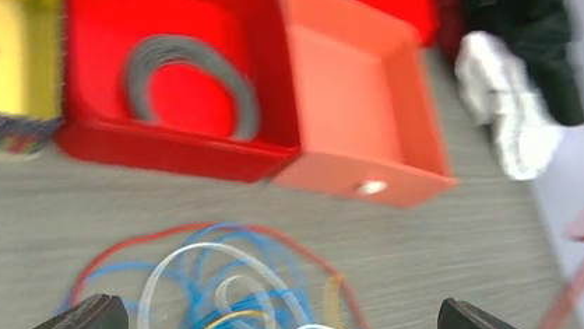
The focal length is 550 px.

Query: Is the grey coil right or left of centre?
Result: left
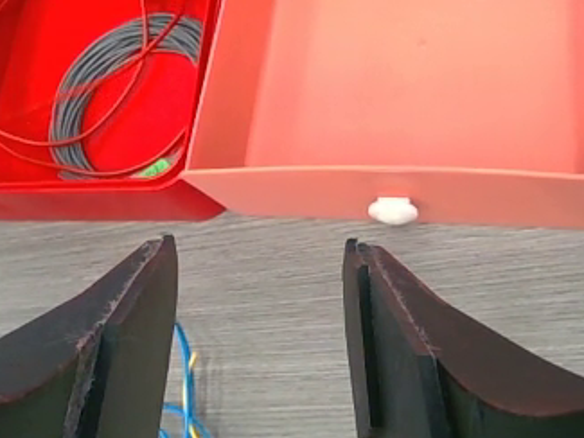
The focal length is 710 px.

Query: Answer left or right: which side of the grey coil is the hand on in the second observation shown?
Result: right
